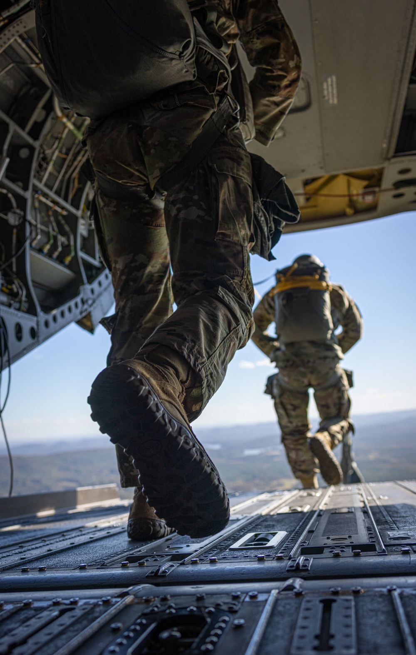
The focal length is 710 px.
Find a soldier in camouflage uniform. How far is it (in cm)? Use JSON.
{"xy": [308, 374], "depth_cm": 467.6}
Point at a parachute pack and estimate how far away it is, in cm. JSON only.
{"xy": [303, 304], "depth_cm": 457.4}
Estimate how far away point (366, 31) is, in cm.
314.0
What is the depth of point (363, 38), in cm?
316.7
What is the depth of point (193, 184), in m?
1.978
